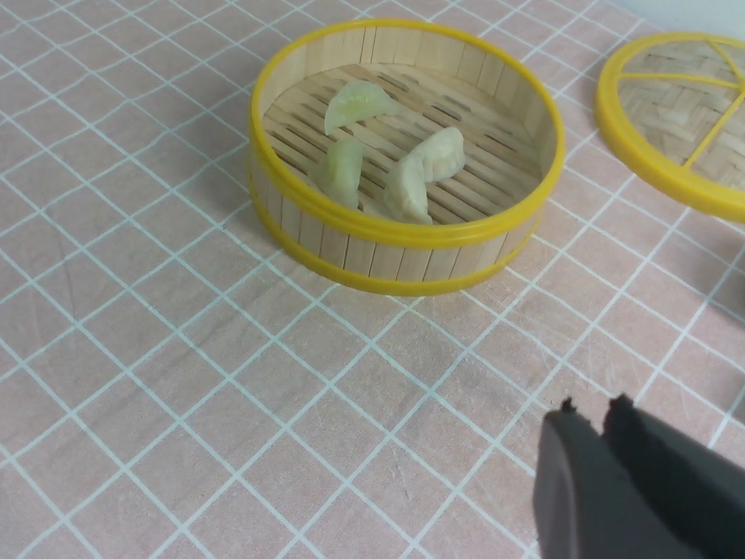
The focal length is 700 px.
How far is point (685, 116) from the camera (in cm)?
56.5
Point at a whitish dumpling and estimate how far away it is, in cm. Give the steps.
Position in the image: (361, 102)
Endpoints: (350, 82), (362, 119)
Span in pixels = √((362 − 350)² + (119 − 82)²) = 39 px
Physical span ≈ 2.8 cm
Distance from the camera = focal length × physical span / span in pixels = 700 × 2.8 / 39 = 50.3 cm
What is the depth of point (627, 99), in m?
0.587
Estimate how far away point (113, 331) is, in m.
0.444
